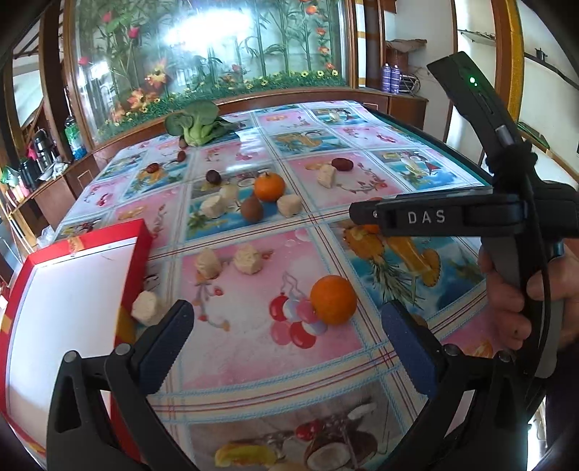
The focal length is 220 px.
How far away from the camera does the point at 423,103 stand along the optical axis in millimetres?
1200

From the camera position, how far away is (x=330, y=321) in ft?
0.428

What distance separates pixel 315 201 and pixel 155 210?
0.696 ft

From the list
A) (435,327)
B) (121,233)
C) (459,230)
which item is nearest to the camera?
(459,230)

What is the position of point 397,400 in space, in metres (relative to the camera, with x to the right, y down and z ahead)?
(0.067, 0.098, 0.096)

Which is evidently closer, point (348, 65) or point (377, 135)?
point (377, 135)

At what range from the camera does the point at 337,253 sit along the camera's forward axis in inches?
7.46

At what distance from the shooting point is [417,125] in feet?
4.333

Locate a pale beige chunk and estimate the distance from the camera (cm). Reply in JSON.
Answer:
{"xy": [145, 308], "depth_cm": 13.0}

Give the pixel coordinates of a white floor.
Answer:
[69, 308]

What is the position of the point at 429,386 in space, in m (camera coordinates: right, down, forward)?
(0.049, 0.051, 0.052)

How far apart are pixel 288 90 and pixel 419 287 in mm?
1367

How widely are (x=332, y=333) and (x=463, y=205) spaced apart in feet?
0.364

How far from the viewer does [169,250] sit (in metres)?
0.207

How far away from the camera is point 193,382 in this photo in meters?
0.115

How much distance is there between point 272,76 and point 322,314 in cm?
143.7

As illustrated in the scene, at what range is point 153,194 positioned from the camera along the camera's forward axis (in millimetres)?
295

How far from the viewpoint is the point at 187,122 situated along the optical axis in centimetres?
39.1

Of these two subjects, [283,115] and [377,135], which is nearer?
[377,135]
